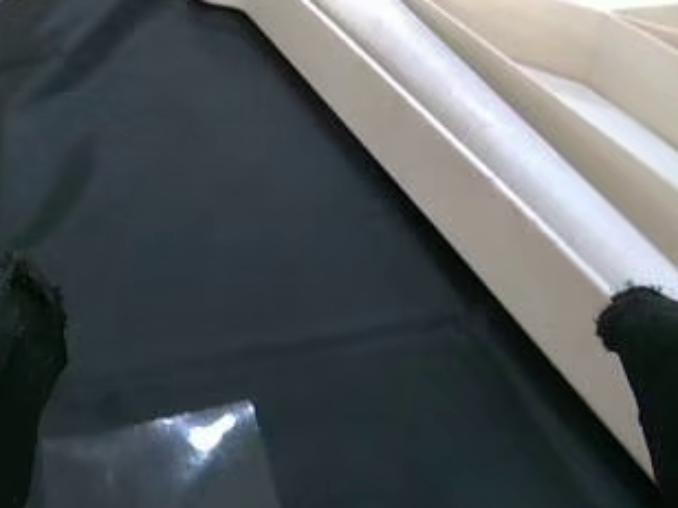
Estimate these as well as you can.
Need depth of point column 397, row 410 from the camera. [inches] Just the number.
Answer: 9.6
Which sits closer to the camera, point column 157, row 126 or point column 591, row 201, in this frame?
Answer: point column 591, row 201
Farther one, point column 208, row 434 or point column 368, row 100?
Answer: point column 368, row 100
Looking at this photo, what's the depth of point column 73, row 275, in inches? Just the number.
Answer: 11.1
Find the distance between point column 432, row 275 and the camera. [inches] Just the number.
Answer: 11.4
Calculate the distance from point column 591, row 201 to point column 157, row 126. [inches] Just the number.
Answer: 6.9
